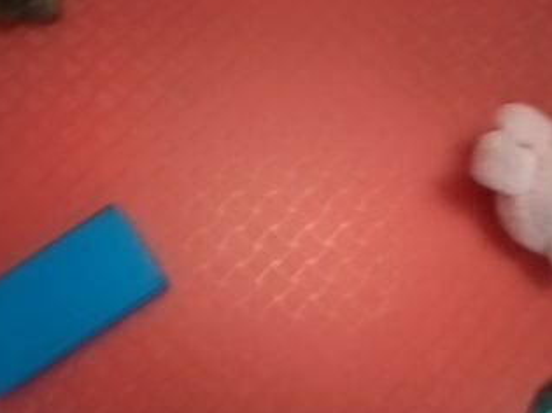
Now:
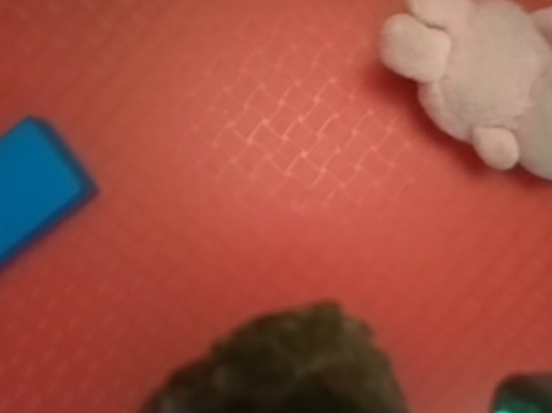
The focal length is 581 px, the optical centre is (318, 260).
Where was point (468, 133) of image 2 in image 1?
[546, 245]
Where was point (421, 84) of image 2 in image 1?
[506, 197]
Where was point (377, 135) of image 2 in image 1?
[450, 244]
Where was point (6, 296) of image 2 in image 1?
[55, 395]
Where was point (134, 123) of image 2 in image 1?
[212, 219]
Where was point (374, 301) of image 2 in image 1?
[445, 410]
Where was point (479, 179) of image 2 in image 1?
[544, 290]
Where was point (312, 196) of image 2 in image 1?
[387, 301]
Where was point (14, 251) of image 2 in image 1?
[77, 345]
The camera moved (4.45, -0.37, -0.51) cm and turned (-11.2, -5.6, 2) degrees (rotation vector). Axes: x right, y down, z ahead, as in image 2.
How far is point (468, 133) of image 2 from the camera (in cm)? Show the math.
In image 1: (546, 245)
Lens distortion: small
With the camera's turn undone = (546, 245) rotated by (11.2, 5.6, -2) degrees = (619, 116)
Shift in x = 619 - 468 = 151 px
Pixels from centre = 619 - 318 = 301 px
Depth = (focal length × move right - pixels from centre × move ahead) / shift = (581 × 4.45 - 301 × (-0.51)) / 151 = (2585.45 - (-153.51)) / 151 = 2738.96 / 151 = 18.1 cm
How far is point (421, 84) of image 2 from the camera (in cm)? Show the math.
In image 1: (506, 197)
Lens distortion: small
With the camera's turn undone = (506, 197) rotated by (11.2, 5.6, -2) degrees = (576, 65)
Shift in x = 576 - 421 = 155 px
Pixels from centre = 576 - 318 = 258 px
Depth = (focal length × move right - pixels from centre × move ahead) / shift = (581 × 4.45 - 258 × (-0.51)) / 155 = (2585.45 - (-131.58)) / 155 = 2717.03 / 155 = 17.5 cm
